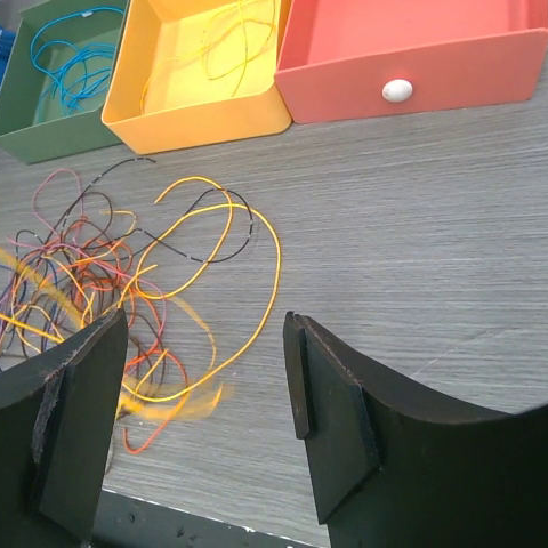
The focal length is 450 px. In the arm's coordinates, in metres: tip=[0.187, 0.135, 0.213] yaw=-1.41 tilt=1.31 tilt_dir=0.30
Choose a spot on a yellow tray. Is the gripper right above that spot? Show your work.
Yellow tray: at (206, 113)
Going straight down, the gripper lands at: (337, 399)
Error right in the picture: about -0.081 m
Error up in the picture: about 0.246 m
Picture right, in the arm's axes = (cos(yaw), sin(yaw)) = (cos(-1.41), sin(-1.41)) = (0.160, -0.987)
Picture up, in the arm's axes = (-sin(yaw), cos(yaw)) = (0.987, 0.160)
Move = error right * picture right + error up * picture up = -0.081 * (0.160, -0.987) + 0.246 * (0.987, 0.160) = (0.230, 0.119) m
New position = tip + move = (0.187, 0.135) + (0.230, 0.119) = (0.417, 0.254) m
Length of the move = sqrt(0.230^2 + 0.119^2) = 0.259 m
Lined up (within 0.02 m)? 0.259 >= 0.02, so no
